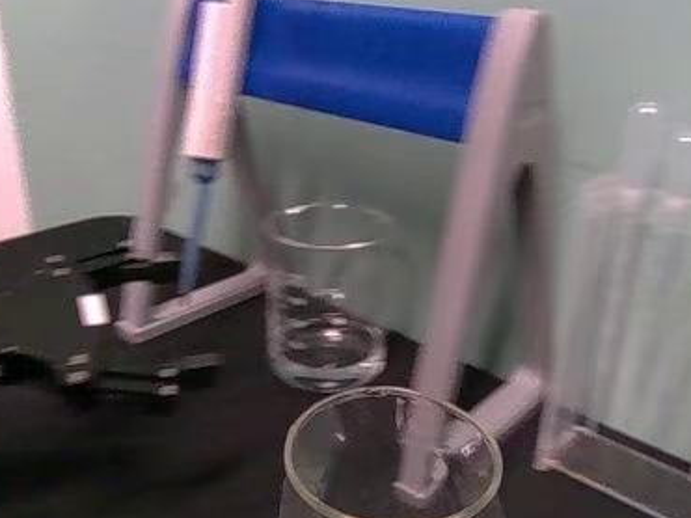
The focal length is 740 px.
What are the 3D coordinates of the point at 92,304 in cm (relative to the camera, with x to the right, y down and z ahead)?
(-12.6, 2.3, 36.6)

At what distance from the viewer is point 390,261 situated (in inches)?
23.96

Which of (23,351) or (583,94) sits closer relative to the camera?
(23,351)

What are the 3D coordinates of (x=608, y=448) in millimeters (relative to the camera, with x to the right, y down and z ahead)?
(168, 121, 464)

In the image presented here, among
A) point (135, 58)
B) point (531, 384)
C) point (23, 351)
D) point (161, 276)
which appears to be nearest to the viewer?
point (23, 351)

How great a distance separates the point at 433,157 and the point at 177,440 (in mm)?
272

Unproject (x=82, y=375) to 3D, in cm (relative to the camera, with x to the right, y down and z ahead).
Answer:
(-12.0, 5.3, 33.6)

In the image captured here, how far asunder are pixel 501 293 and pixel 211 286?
0.281 meters

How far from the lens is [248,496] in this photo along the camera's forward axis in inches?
16.88

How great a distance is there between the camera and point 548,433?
1.476 feet

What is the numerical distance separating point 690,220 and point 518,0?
0.183m

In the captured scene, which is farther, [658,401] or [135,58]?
[135,58]

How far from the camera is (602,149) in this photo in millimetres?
452

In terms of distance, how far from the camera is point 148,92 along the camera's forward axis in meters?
0.770

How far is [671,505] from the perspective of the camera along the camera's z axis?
42.2 centimetres

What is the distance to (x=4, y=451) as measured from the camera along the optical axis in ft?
1.510

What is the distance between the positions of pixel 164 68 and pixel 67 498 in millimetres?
301

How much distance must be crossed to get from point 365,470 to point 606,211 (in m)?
0.269

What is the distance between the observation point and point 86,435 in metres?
0.476

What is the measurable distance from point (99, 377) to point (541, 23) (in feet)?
0.913

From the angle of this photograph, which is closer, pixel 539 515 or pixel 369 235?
pixel 539 515

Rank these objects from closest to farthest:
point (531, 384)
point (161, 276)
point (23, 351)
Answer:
point (23, 351), point (161, 276), point (531, 384)

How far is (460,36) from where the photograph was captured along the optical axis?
0.391 m
